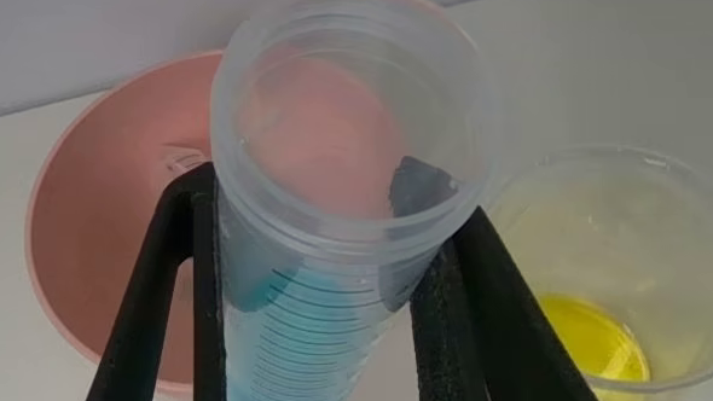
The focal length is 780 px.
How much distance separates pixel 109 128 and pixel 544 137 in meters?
0.204

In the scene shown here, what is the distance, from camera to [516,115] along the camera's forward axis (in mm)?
397

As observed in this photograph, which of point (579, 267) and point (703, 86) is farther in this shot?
point (703, 86)

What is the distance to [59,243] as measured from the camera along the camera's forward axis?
0.297 metres

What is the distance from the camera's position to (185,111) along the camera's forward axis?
341mm

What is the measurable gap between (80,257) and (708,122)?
294 millimetres

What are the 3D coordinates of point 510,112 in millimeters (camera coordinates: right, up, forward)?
(73, 43, 398)

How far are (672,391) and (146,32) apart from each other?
0.948ft

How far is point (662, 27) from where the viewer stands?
0.421 meters

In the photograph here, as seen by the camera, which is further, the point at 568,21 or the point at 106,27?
the point at 568,21

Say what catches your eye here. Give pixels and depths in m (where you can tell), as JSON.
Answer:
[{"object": "bowl", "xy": [105, 213], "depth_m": 0.328}, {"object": "beaker", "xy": [637, 272]}]

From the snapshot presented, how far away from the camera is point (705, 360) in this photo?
0.330 m

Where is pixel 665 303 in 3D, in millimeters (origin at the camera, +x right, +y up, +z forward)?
(126, -43, 342)

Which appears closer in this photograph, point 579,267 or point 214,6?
point 579,267

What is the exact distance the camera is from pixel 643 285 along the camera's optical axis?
0.347 m

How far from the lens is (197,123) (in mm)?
346

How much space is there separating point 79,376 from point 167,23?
0.180 meters

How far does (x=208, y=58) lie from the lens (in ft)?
1.066
